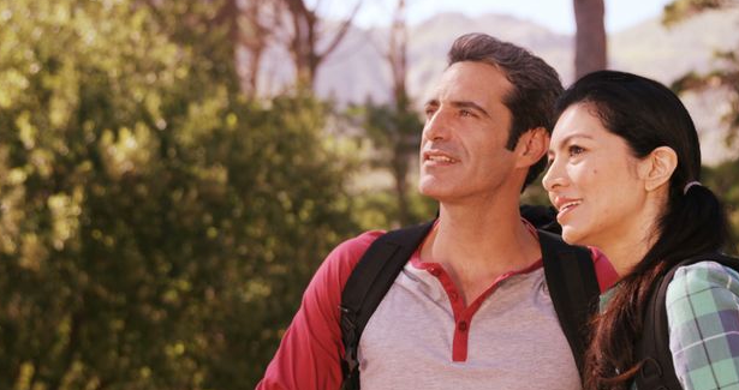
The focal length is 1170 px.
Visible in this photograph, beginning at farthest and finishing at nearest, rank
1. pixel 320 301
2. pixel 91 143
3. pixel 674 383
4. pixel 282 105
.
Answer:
pixel 282 105 > pixel 91 143 > pixel 320 301 > pixel 674 383

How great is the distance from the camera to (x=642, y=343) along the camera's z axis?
2.55 metres

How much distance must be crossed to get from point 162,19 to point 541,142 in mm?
9319

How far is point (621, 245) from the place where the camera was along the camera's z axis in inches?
110

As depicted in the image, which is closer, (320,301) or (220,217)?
(320,301)

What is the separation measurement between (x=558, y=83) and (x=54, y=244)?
609 cm

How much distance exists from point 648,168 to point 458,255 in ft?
3.47

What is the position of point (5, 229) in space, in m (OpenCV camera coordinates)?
(-2.77, 0.27, 8.91)

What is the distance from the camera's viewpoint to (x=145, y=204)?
10.1 meters

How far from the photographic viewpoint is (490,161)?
3.72 m

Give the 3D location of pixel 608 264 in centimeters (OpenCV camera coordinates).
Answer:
(71, 21, 350)

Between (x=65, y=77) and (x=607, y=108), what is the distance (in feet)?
26.1

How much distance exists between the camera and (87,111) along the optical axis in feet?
32.7

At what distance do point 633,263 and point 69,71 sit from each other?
819 centimetres

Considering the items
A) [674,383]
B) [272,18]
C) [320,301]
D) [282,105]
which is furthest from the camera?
[272,18]

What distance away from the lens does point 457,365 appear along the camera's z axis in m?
3.35

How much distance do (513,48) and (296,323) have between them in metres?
1.13

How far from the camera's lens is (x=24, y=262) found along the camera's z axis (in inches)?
352

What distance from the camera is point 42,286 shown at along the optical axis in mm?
9359

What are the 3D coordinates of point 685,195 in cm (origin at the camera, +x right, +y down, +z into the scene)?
(74, 0, 275)

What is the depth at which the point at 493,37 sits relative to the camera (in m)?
3.88

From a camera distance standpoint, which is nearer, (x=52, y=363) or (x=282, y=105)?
(x=52, y=363)

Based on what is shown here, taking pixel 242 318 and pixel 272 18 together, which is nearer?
pixel 242 318
